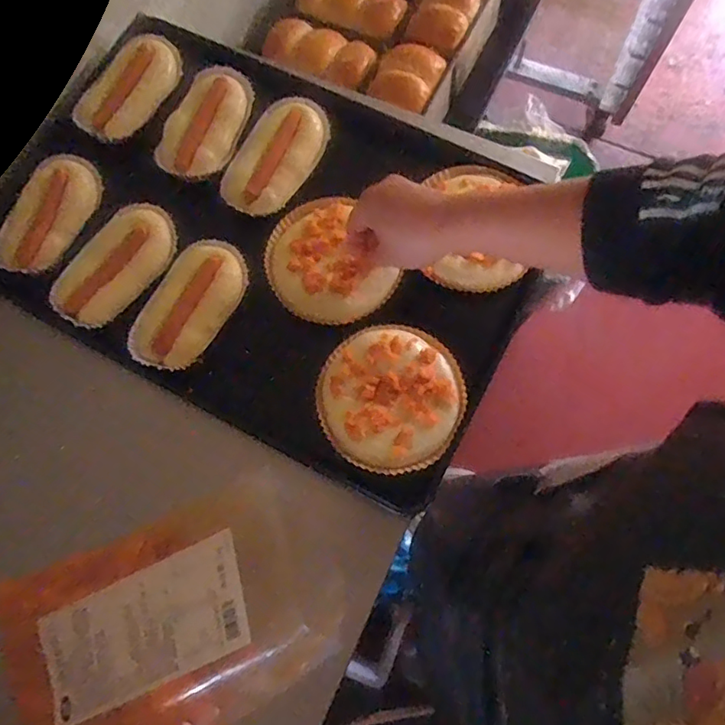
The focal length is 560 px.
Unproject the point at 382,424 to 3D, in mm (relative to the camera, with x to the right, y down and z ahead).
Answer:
(20, 62, 566)

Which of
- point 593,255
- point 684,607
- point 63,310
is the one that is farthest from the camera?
point 63,310

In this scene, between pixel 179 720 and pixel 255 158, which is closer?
pixel 179 720

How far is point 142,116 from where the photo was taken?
0.699 metres

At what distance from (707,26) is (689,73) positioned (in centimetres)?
20.6

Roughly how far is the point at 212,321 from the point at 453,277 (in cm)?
26.6

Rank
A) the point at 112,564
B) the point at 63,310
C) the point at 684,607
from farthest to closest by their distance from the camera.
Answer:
the point at 63,310, the point at 112,564, the point at 684,607

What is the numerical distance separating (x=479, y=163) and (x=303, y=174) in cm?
20.7

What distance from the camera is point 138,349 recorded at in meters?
0.598

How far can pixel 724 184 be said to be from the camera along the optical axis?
347mm

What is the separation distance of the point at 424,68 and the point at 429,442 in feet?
2.203

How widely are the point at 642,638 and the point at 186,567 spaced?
374 millimetres

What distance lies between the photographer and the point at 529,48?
1890mm

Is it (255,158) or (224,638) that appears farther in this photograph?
(255,158)

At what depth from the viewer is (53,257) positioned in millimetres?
641

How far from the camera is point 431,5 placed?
94.7 cm

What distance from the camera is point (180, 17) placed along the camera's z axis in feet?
2.740

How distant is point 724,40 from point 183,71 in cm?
189.7

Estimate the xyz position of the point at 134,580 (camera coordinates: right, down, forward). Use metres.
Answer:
(-0.203, 0.195, 0.501)

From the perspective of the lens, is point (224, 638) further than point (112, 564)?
No

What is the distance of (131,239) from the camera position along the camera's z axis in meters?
0.616

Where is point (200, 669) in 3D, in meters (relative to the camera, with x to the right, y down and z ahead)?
(-0.129, 0.245, 0.448)

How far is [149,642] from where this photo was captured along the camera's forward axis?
476mm
